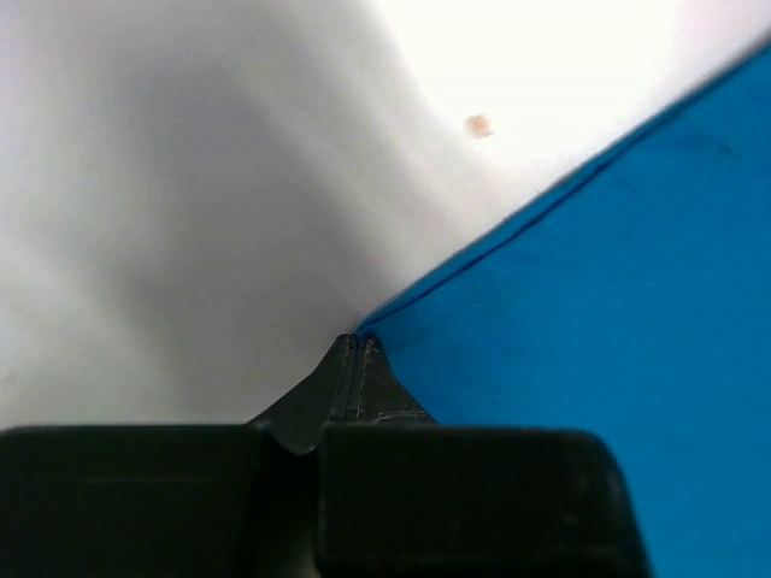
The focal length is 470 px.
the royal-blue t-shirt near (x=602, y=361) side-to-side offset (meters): right by 0.080
